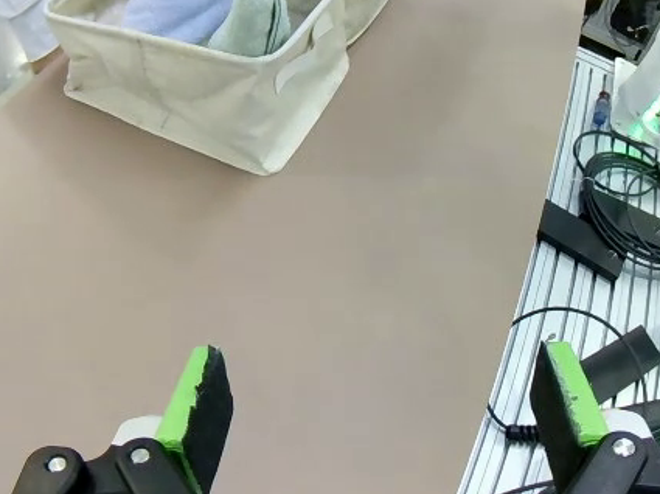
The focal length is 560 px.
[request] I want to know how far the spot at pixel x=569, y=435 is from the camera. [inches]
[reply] about 4.2 inches
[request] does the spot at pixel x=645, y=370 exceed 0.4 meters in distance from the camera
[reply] yes
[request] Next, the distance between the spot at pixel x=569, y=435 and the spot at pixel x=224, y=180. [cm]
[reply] about 47.4 centimeters
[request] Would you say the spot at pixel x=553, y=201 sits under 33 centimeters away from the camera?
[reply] no
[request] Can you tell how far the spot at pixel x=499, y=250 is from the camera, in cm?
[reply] about 53.5 centimeters
